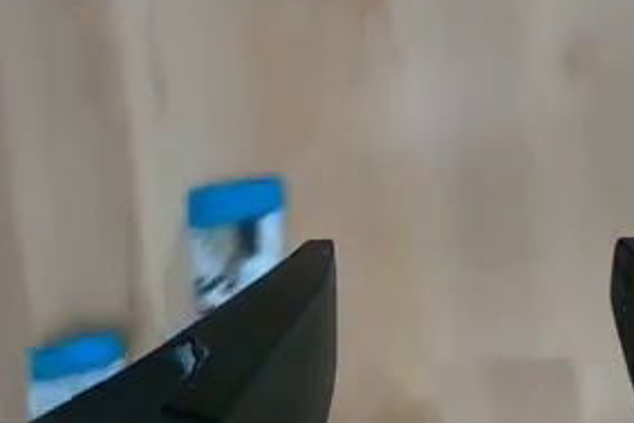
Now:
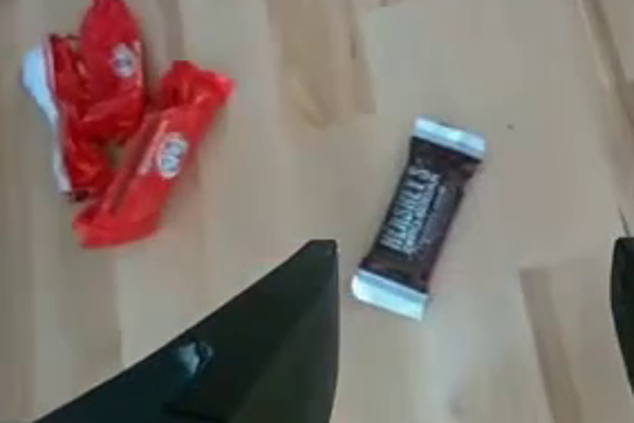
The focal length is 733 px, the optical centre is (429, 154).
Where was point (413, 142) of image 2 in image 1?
out of view
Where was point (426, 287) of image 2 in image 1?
out of view
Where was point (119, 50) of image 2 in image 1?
out of view
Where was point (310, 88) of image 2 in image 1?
out of view
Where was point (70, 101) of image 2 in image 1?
out of view
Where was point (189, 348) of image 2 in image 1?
on the gripper
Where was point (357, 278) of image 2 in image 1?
out of view
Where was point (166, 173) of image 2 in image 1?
out of view
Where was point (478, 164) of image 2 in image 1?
out of view
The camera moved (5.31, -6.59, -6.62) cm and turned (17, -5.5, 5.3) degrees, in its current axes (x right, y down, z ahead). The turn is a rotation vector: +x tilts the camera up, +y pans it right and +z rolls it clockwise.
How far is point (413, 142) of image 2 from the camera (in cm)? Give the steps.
In image 1: out of view, so can't triangulate
Estimated depth ~ 30.0 cm
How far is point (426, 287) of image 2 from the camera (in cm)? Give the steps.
In image 1: out of view, so can't triangulate
Estimated depth ~ 28.9 cm
